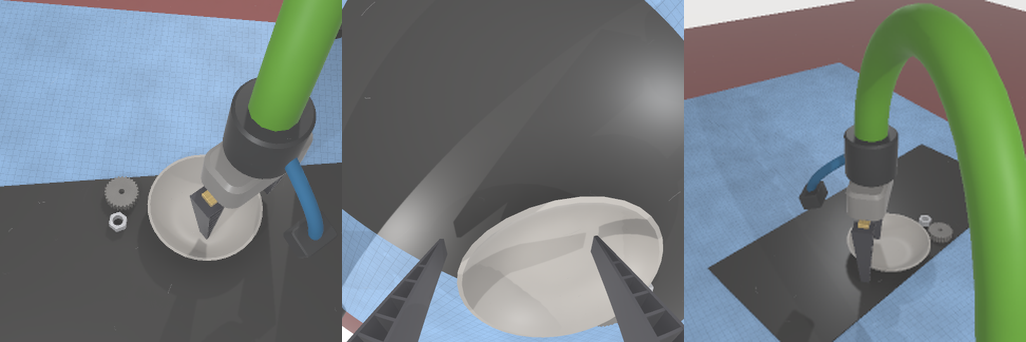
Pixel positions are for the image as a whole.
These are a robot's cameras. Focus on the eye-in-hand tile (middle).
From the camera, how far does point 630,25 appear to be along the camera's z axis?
0.279ft

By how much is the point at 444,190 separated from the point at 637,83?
0.130 m

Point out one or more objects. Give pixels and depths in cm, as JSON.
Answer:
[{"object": "bowl", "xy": [555, 265], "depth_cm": 13.3}]

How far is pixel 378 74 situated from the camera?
0.095 meters

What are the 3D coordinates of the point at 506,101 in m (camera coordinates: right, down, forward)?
(-0.003, -0.036, 0.102)

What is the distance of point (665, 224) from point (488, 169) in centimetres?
14.0

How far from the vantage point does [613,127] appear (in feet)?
0.347

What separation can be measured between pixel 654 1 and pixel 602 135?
0.334ft

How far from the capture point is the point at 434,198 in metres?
0.120

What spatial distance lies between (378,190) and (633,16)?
0.637ft

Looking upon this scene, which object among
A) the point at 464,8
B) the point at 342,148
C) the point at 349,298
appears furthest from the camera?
the point at 349,298

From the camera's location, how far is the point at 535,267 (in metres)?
0.134

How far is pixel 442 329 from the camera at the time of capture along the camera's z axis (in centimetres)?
18.2

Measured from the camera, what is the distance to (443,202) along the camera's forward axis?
4.78 inches

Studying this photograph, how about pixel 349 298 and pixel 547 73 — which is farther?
pixel 349 298

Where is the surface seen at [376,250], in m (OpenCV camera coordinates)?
(-0.115, 0.067, 0.142)

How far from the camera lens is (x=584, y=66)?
9.5 centimetres
